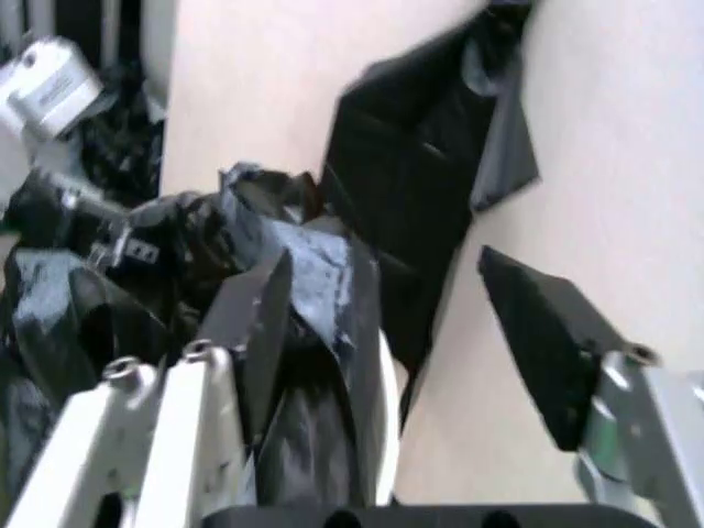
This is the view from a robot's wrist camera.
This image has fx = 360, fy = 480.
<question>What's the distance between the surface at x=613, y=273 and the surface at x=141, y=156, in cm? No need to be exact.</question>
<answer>101 cm</answer>
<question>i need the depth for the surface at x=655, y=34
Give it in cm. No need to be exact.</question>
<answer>31 cm</answer>
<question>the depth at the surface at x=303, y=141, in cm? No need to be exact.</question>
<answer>56 cm</answer>
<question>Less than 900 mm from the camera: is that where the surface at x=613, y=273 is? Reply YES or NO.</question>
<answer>YES</answer>
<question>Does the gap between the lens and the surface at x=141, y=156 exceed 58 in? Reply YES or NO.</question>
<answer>NO</answer>
